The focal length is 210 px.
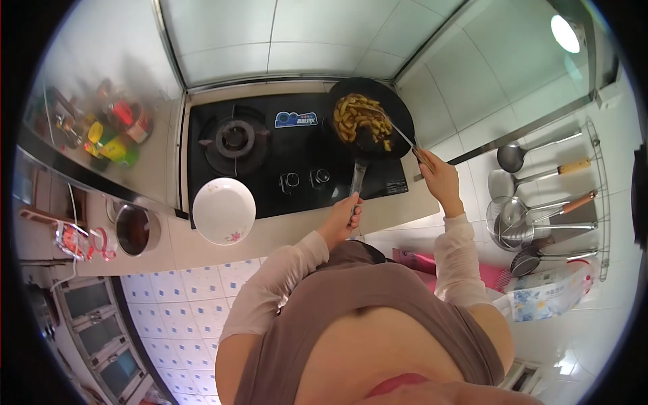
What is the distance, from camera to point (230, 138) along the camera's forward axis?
1.809 feet

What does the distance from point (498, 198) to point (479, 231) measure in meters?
0.183

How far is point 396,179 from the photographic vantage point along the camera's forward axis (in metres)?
0.720

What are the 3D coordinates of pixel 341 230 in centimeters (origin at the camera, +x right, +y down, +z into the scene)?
(2.3, 6.7, 46.6)

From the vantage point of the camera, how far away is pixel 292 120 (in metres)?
0.647

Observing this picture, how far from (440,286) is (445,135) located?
56.4 centimetres

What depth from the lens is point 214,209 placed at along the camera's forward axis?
0.531 m

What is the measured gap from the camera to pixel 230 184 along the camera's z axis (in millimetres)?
522

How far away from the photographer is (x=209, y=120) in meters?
0.542

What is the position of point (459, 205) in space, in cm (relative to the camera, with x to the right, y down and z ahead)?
(27.5, 1.0, 38.5)

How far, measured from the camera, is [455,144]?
0.651m

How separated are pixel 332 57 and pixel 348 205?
1.733 ft

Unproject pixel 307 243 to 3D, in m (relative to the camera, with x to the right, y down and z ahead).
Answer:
(-0.050, 0.089, 0.429)

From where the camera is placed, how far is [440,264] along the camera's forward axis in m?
0.414

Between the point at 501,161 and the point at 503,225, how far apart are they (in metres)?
0.187

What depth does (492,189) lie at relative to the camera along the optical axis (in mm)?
483

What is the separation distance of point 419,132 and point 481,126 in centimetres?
27.7
